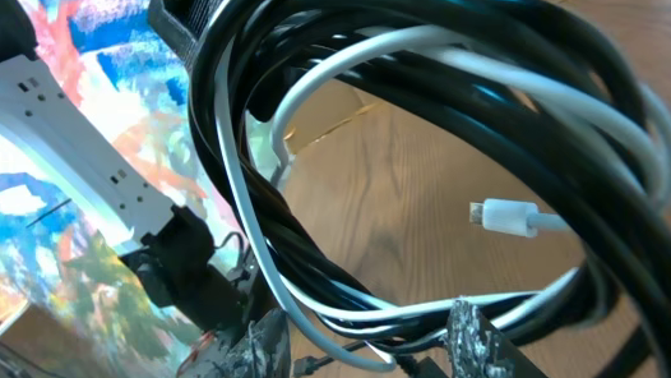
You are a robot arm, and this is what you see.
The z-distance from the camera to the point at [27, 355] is 1342 millimeters.
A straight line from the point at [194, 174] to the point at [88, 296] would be 647 millimeters long.
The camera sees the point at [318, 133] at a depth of 1011 millimeters.
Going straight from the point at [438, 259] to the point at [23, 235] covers 1344 millimeters.
